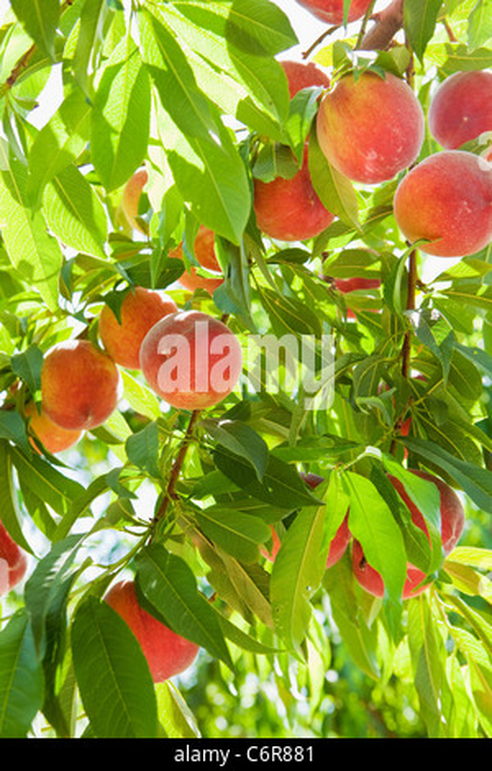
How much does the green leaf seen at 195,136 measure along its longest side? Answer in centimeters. 13.3 cm
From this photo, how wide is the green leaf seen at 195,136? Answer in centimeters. 3.4 cm
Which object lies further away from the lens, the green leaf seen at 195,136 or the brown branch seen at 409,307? The brown branch
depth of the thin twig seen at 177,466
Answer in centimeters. 86.9 cm
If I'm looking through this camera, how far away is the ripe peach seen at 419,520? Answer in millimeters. 864 mm
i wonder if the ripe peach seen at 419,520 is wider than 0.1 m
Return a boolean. False
